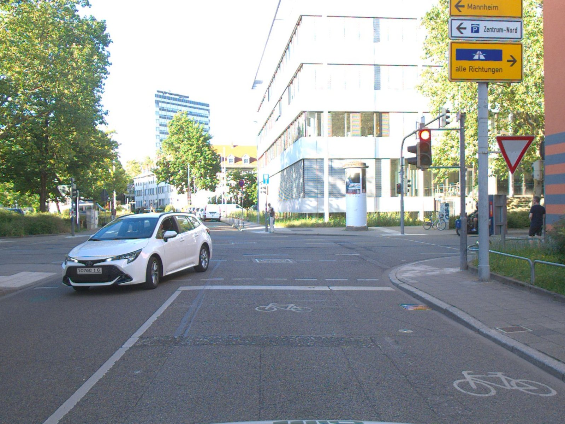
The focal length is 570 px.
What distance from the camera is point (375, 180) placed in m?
47.8

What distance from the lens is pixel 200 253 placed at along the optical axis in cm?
1367

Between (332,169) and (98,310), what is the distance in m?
39.2

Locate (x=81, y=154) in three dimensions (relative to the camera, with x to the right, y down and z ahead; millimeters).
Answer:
(-15761, -4327, 44949)

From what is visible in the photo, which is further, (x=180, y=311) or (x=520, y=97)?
(x=520, y=97)

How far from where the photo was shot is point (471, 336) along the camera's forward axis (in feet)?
23.6

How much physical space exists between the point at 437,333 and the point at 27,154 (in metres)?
44.6

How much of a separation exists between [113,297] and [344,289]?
437 cm

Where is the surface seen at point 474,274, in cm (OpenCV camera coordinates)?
(416, 128, 1230)

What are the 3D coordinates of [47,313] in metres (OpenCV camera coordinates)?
(-3.75, 1.54, 9.14)

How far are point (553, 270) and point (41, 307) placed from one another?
9.20 metres

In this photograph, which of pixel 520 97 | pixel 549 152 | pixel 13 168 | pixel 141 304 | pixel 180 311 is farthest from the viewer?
pixel 13 168

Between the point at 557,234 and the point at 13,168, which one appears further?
the point at 13,168

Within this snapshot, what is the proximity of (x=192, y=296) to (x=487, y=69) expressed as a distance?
276 inches

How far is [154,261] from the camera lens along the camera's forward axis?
37.4 feet

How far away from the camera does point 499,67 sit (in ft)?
36.5

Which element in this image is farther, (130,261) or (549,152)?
(549,152)

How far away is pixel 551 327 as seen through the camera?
725cm

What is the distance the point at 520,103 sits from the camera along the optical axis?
3256 centimetres

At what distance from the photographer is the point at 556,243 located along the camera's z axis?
11.7m

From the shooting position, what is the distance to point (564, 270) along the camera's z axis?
10060 millimetres

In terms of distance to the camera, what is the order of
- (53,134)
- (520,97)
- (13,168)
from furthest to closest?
(13,168) > (53,134) > (520,97)

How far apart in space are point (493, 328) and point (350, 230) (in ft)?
93.1
